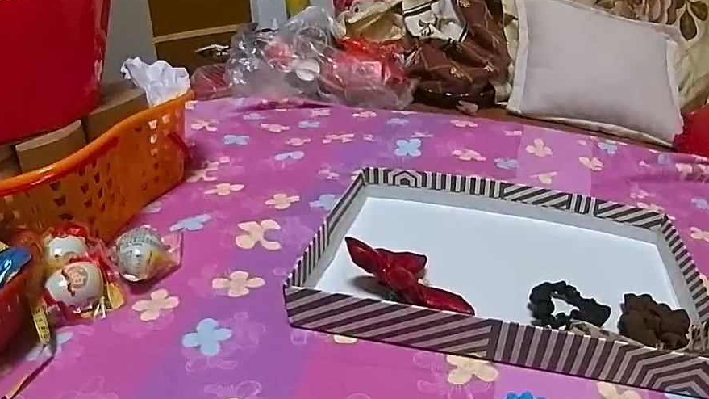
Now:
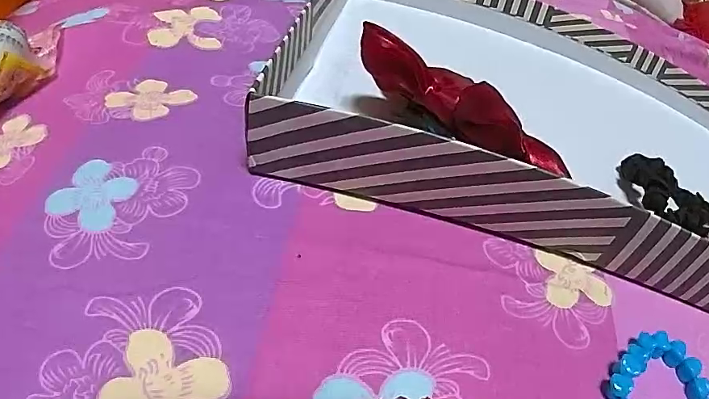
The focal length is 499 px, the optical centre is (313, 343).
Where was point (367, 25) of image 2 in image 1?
[348, 239]
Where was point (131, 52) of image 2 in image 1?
[226, 251]
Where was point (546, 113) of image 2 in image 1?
[485, 268]
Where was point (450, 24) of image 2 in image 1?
[432, 209]
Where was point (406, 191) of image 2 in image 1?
[371, 330]
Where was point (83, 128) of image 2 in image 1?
[200, 300]
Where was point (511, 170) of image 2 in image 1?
[416, 312]
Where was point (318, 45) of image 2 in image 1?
[337, 243]
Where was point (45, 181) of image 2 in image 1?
[180, 328]
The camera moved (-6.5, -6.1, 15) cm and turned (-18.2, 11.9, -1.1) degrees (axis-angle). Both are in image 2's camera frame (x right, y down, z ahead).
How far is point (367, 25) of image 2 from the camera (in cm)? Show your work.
In image 1: (348, 239)
Lens distortion: too large to triangulate
Depth by eye ≈ 16.9 cm
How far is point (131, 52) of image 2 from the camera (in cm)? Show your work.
In image 1: (226, 251)
Lens distortion: too large to triangulate
Depth by eye ≈ 23.4 cm
